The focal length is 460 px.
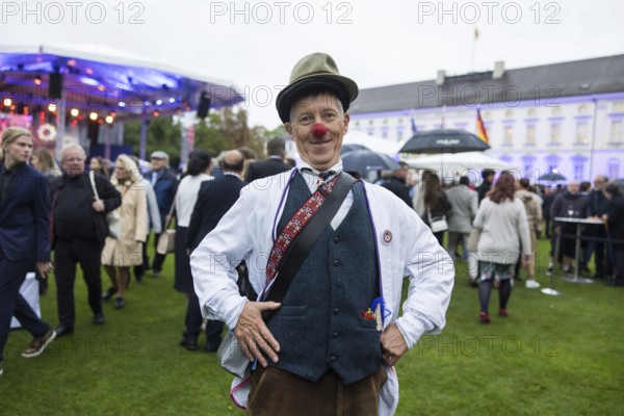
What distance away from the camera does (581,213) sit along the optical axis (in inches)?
362

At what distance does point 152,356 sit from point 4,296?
52.7 inches

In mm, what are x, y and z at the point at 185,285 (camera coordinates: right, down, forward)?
(-1305, 800, 4766)

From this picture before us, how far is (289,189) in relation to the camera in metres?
1.67

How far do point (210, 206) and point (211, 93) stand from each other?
8.84 meters

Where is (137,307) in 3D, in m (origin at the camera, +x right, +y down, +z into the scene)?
(-2.19, 1.25, 5.81)

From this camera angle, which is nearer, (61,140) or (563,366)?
(563,366)

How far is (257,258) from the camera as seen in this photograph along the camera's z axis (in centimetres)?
169

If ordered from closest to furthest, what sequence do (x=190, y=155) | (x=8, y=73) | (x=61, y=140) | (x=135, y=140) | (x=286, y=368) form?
(x=286, y=368) < (x=190, y=155) < (x=61, y=140) < (x=8, y=73) < (x=135, y=140)

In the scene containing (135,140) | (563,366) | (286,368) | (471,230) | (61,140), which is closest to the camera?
(286,368)

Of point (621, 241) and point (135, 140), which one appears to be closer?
point (621, 241)

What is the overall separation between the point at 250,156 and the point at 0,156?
3.22 metres

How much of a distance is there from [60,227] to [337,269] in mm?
4045

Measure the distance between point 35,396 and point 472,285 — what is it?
645 centimetres

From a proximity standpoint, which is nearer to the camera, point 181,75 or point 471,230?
point 471,230

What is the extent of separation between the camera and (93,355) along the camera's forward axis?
4.24 m

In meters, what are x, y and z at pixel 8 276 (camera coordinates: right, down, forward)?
(-2.36, 0.53, 3.60)

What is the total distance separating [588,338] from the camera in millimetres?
5215

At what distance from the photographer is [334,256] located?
1538mm

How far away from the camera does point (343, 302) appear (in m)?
1.53

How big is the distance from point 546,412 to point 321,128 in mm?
3090

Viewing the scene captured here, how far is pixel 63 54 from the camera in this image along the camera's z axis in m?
8.88

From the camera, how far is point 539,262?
10453mm
